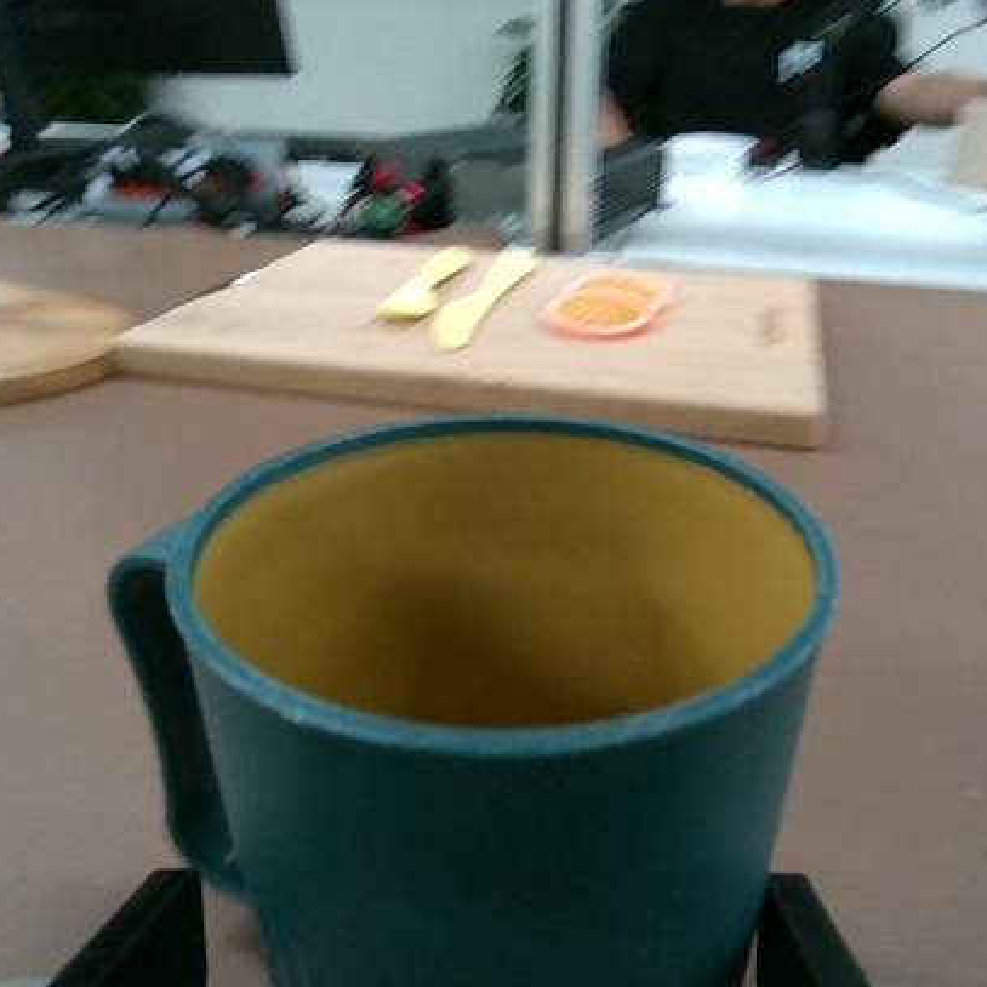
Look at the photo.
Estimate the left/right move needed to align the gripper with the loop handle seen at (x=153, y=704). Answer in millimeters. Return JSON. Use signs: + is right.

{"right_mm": -53}

